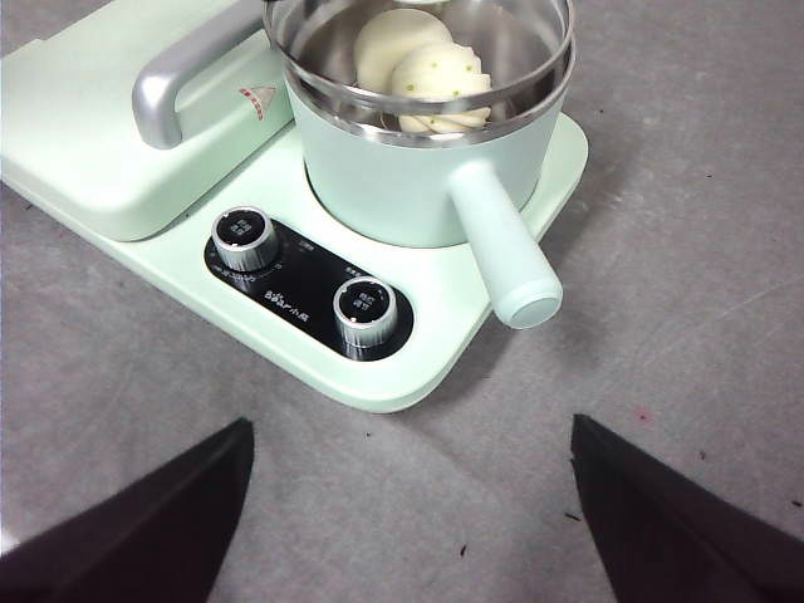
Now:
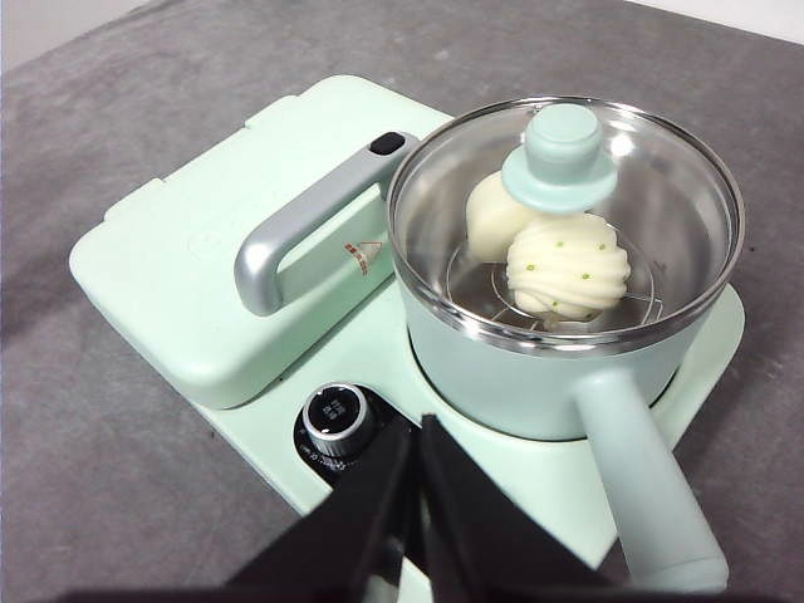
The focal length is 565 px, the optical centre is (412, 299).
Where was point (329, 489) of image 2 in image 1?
[244, 296]
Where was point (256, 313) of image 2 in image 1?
[157, 146]
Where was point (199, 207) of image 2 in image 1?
[86, 60]
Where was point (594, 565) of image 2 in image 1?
[469, 331]
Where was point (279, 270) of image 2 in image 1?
[177, 109]
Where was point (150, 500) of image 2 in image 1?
[65, 342]
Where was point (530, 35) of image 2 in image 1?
out of view
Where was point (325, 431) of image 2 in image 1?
[235, 245]
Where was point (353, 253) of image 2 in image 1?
[248, 96]
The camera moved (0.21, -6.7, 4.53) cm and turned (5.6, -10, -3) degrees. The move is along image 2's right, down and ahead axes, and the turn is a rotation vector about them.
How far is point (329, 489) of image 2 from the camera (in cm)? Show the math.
Same point in image 1: (244, 296)
Lens distortion: small
Without the rotation = (244, 296) rotated by (-5.6, 10, 3) degrees = (346, 345)
Shift in y = 345 − 489 = -144 px
Pixels from centre = 345 − 299 = 46 px
Depth = (focal length × move down − pixels from centre × move ahead) ÷ shift = (565 × (-6.7) − 46 × 4.53) ÷ (-144) = (-3785.5 − 208.38) ÷ (-144) = -3993.88 ÷ (-144) = 27.7 cm
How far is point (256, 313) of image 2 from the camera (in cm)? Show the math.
Same point in image 1: (157, 146)
Lens distortion: small
Without the rotation = (157, 146) rotated by (-5.6, 10, 3) degrees = (278, 201)
Shift in y = 201 − 313 = -112 px
Pixels from centre = 201 − 299 = -98 px
Depth = (focal length × move down − pixels from centre × move ahead) ÷ shift = (565 × (-6.7) − (-98) × 4.53) ÷ (-112) = (-3785.5 − (-443.94)) ÷ (-112) = -3341.56 ÷ (-112) = 29.8 cm
